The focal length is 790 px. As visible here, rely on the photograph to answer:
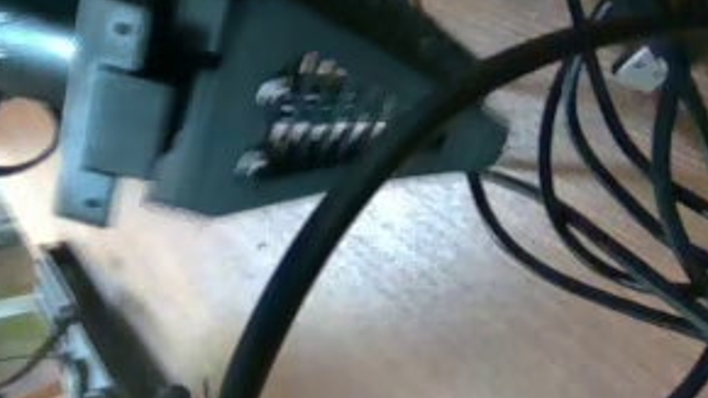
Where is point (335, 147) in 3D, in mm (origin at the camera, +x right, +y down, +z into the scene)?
(-5, -13, 204)

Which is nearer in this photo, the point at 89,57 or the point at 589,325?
the point at 89,57

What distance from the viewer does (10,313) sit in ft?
8.432

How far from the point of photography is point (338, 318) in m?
0.348

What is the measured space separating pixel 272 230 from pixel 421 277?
0.326 feet

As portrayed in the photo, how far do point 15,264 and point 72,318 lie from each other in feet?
7.694

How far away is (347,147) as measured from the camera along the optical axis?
20.5 cm

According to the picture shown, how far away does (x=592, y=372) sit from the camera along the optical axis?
0.251 metres

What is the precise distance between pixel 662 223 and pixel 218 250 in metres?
0.260

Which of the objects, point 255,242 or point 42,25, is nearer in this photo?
point 42,25

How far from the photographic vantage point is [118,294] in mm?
555

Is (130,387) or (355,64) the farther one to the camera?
(130,387)

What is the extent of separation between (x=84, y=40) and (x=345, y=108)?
0.075 metres

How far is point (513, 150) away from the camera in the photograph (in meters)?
0.262

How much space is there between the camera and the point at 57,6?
0.171 m

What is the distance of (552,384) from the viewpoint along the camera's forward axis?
0.263 m

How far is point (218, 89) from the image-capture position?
0.175 m

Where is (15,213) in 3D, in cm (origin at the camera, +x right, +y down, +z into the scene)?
(-34.3, 1.6, 76.4)

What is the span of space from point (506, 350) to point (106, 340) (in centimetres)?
36.3

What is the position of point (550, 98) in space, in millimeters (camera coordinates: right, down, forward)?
(56, -30, 244)

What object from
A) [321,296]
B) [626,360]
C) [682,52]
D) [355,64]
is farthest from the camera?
[321,296]

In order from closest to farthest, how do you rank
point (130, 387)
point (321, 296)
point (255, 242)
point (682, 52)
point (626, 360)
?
point (682, 52) < point (626, 360) < point (321, 296) < point (255, 242) < point (130, 387)

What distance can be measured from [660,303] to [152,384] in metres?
0.371
